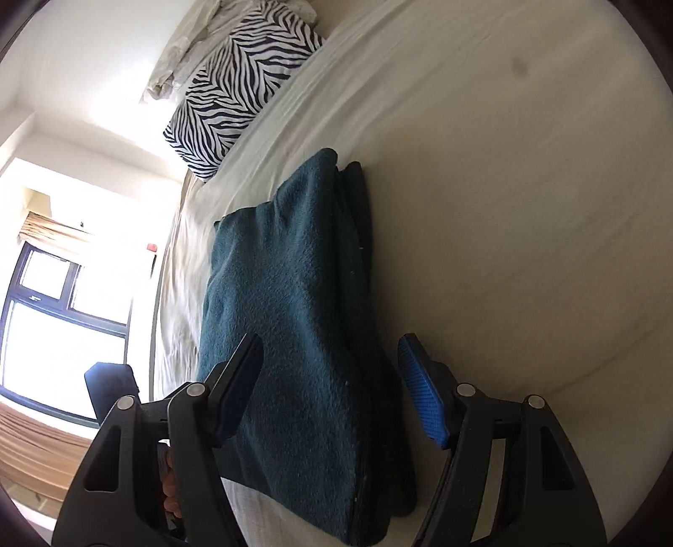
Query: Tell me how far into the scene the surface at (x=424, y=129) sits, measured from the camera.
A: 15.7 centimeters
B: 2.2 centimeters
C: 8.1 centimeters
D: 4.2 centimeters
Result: A
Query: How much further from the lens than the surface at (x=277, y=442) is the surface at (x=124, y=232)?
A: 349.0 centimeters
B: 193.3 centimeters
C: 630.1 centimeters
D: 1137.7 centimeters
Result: B
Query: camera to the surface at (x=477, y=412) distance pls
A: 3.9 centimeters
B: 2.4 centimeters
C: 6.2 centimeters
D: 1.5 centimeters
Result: C
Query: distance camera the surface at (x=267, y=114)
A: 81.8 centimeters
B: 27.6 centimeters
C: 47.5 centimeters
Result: C
